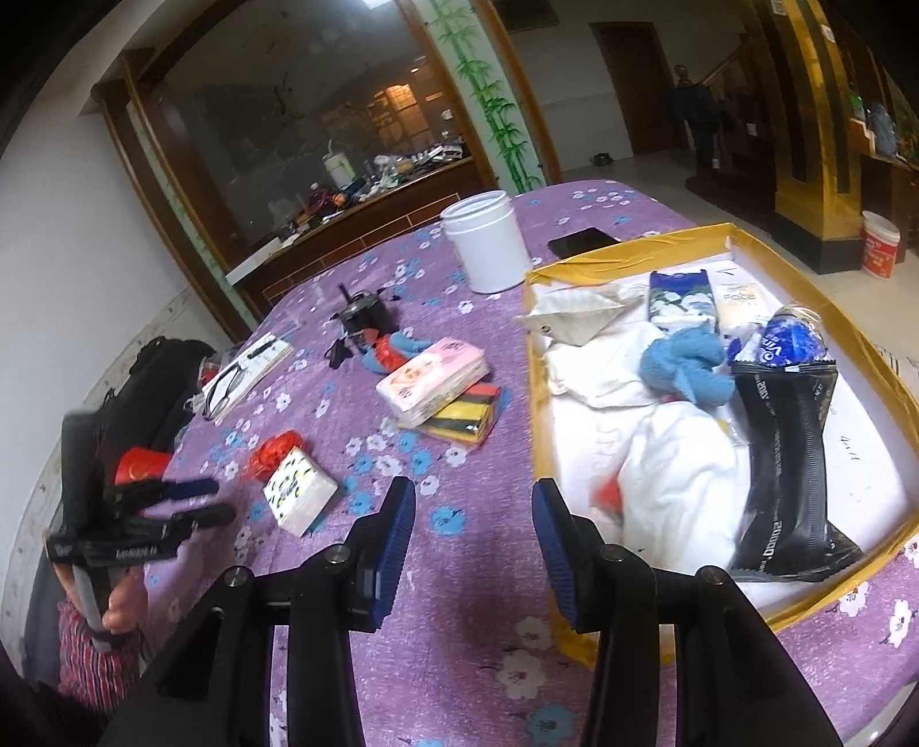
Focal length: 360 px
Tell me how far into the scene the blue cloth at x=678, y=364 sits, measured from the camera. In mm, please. 176 millimetres.
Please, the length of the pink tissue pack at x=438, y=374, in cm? 7.9 centimetres.
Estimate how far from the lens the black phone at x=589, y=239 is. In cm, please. 42.3 centimetres.
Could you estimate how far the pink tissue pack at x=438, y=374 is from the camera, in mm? 261 millimetres.
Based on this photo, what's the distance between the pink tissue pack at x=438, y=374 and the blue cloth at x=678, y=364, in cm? 16.5 centimetres.
